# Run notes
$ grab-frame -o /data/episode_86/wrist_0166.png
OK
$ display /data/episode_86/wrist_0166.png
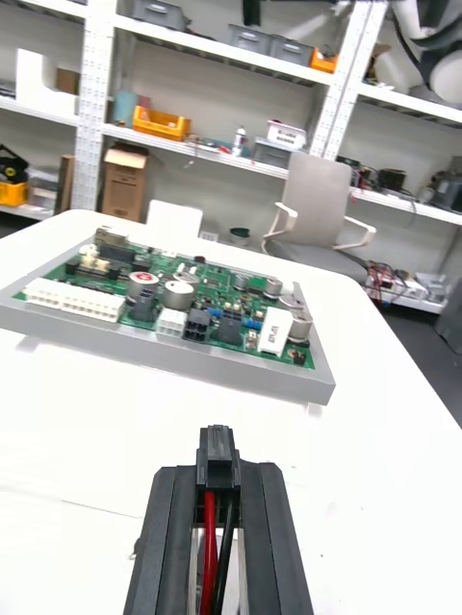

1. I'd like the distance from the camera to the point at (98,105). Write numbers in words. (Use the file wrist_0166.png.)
Two hundred twenty-six centimetres.
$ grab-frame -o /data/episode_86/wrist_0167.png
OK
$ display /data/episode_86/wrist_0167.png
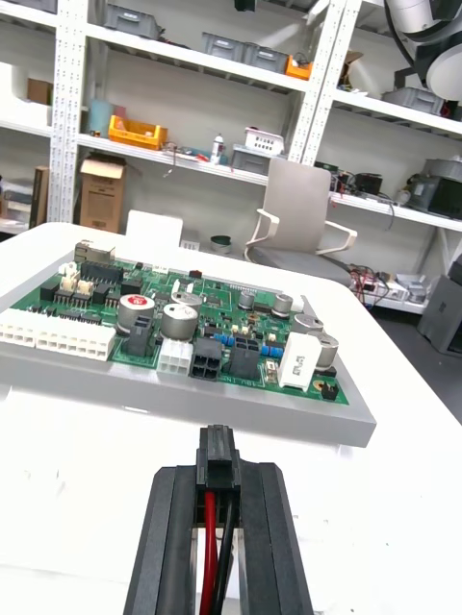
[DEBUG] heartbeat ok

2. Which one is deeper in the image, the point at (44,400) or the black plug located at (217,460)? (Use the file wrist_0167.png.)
The point at (44,400).
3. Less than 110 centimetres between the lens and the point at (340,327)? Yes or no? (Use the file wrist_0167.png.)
Yes.
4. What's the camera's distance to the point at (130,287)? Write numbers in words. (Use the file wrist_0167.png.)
Twenty-four centimetres.
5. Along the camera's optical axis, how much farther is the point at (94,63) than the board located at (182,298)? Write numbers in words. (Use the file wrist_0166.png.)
One hundred ninety-four centimetres.
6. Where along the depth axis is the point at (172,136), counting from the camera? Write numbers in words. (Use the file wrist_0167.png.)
Two hundred seventy-five centimetres.
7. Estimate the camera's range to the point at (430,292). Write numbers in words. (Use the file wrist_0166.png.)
Two hundred eighty-four centimetres.
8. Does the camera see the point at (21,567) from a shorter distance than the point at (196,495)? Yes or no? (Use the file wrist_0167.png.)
No.
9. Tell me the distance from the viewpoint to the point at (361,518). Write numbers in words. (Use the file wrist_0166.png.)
Thirty-one centimetres.
